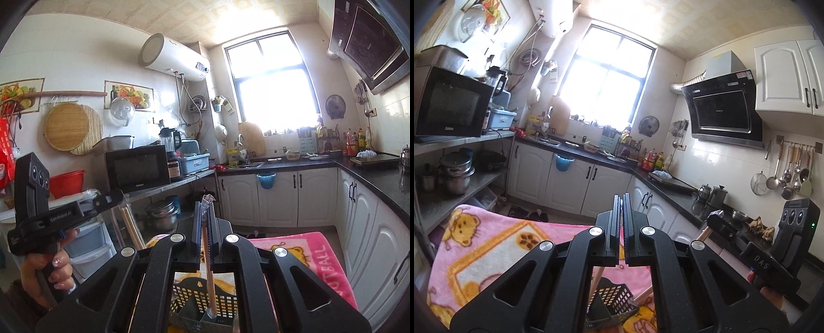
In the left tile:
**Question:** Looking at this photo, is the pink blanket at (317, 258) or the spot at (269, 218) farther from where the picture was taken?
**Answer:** The spot at (269, 218).

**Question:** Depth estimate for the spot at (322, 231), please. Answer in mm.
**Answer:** Around 1107 millimetres.

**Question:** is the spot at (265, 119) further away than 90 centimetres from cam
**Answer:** yes

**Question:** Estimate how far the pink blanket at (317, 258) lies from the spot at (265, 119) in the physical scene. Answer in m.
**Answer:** That's roughly 1.899 metres.

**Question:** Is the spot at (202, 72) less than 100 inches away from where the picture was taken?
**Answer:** yes

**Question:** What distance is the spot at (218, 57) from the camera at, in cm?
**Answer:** 202.8 centimetres, roughly.

